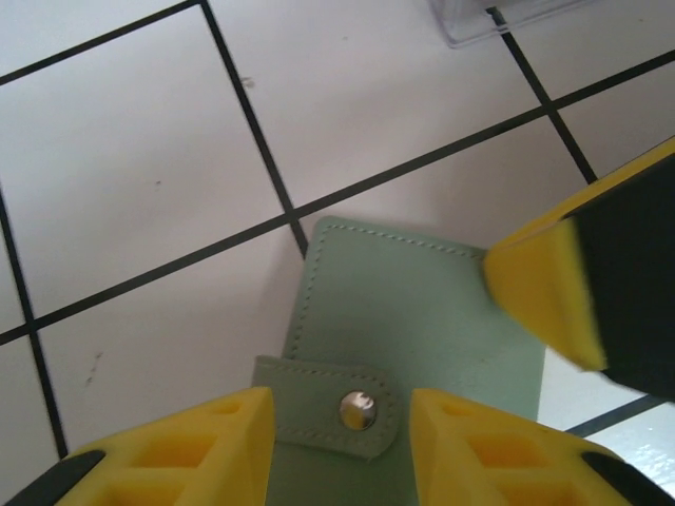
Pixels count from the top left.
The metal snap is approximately 1.0 cm in width.
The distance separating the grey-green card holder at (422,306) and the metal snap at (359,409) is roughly 3.5 cm.
